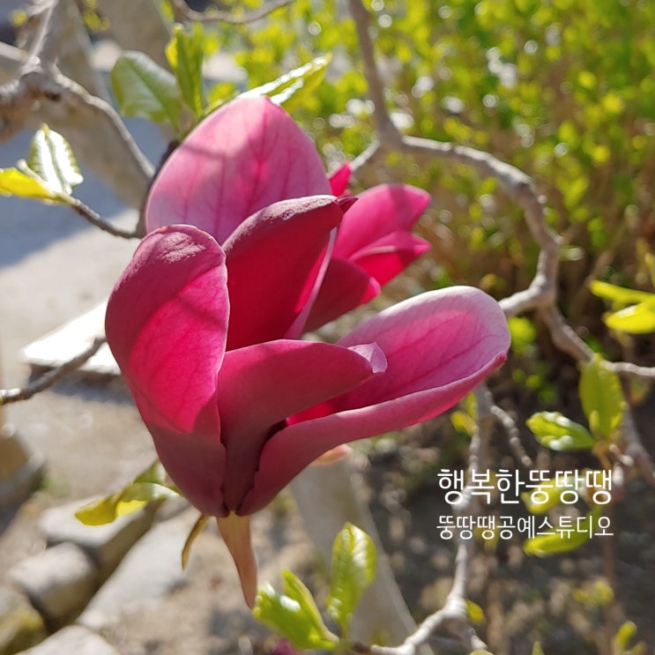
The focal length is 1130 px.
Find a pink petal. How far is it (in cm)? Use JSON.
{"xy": [176, 353], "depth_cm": 25.4}
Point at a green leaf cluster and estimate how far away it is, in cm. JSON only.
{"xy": [190, 85], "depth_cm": 36.4}
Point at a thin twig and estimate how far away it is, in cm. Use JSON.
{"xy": [102, 222], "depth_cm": 35.0}
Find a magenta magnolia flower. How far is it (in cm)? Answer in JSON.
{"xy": [279, 375], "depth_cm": 25.9}
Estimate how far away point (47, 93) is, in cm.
35.5
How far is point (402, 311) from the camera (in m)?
0.283
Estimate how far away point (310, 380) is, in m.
0.260
